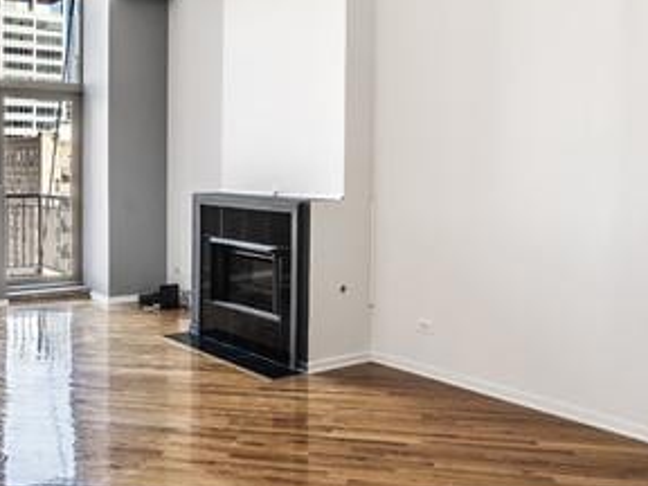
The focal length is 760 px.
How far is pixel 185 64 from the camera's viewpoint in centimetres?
740

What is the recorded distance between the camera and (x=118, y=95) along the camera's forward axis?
7271 mm

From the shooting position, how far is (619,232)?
4314 mm

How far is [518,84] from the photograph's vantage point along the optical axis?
4.70m

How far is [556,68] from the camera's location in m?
4.52

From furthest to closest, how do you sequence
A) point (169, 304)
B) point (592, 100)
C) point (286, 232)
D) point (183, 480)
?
point (169, 304)
point (286, 232)
point (592, 100)
point (183, 480)

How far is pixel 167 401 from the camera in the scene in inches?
175

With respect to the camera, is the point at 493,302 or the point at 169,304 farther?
the point at 169,304

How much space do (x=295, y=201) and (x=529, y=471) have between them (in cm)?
226

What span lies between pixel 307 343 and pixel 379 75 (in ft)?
6.34

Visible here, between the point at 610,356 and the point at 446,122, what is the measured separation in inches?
67.2

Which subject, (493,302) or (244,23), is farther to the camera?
(244,23)

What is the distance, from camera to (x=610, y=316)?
4.37 meters

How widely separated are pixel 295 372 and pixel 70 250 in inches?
144

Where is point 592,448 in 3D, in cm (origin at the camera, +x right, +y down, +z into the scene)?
(129, 101, 408)

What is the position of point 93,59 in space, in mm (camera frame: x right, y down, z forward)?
(-2347, -1867, 7406)

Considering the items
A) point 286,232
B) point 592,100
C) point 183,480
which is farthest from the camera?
point 286,232

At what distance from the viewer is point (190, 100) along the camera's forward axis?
291 inches

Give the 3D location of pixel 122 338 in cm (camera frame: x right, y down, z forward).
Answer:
(-162, 77, 596)

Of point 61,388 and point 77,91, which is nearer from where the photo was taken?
point 61,388

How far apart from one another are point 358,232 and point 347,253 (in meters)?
0.17

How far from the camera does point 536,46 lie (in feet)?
15.1

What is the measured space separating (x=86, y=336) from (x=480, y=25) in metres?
3.72
